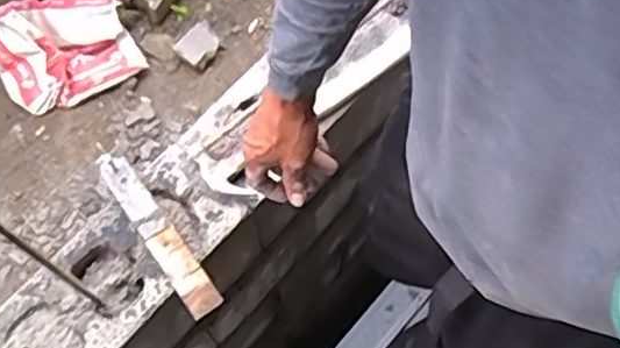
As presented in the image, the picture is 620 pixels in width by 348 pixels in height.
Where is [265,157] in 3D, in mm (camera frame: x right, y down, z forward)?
(-46, -17, 724)

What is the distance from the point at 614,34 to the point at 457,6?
0.342ft

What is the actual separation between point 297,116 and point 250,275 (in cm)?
53.7

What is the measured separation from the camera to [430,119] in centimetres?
48.3

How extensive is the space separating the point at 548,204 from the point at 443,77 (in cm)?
10.0

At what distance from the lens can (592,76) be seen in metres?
0.313

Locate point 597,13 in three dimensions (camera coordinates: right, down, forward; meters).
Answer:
(0.118, -0.066, 0.288)

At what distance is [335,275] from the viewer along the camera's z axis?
1.891m

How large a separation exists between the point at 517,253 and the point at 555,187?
0.280ft

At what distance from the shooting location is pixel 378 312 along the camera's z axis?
1.452 metres

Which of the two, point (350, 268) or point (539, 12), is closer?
point (539, 12)

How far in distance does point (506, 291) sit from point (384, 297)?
3.190 feet

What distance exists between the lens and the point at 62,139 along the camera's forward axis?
2.813 meters

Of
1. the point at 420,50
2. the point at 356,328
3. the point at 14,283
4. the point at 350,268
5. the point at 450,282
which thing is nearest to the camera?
the point at 420,50

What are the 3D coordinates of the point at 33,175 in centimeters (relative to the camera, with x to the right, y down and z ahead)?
(-108.6, 0.5, 273.5)

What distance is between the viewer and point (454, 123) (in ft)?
1.450

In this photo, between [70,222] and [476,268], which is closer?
[476,268]

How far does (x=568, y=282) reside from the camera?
0.420 meters

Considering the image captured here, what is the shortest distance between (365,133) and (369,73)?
0.645ft

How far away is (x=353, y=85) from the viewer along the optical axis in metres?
1.034

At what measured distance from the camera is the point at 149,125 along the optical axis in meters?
2.806

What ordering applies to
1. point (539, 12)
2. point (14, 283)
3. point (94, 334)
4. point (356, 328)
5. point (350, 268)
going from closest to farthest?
1. point (539, 12)
2. point (94, 334)
3. point (356, 328)
4. point (350, 268)
5. point (14, 283)

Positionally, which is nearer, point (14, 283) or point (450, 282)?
point (450, 282)
